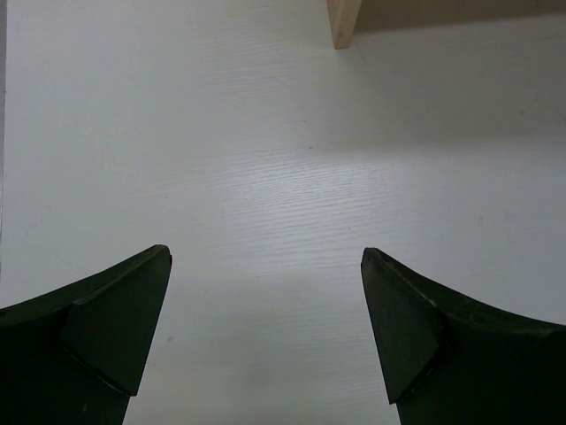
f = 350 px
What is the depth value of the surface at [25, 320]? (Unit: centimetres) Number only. 7.1
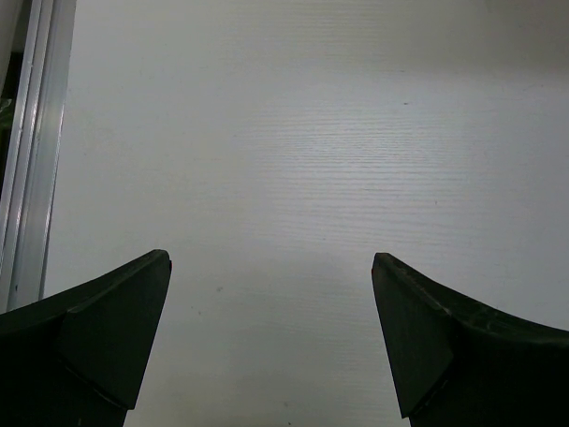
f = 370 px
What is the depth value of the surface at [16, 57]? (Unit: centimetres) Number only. 40.5
